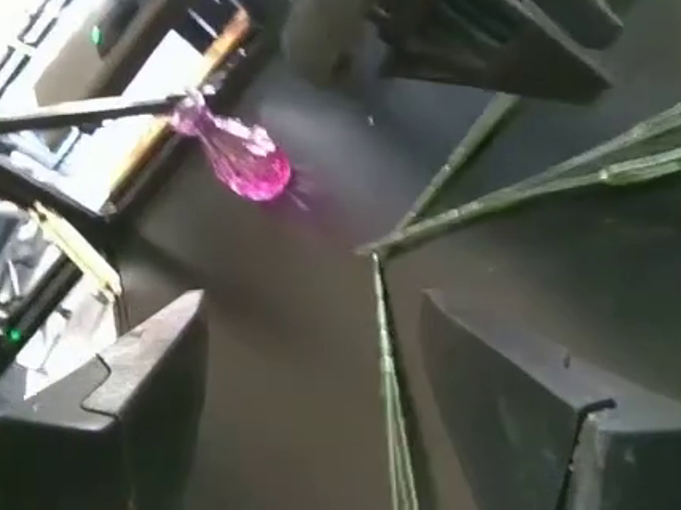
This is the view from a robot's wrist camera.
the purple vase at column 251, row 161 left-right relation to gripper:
left
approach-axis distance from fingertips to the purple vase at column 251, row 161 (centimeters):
35
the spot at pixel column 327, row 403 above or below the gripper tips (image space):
below
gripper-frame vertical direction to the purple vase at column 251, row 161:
down
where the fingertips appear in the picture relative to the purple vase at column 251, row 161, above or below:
below
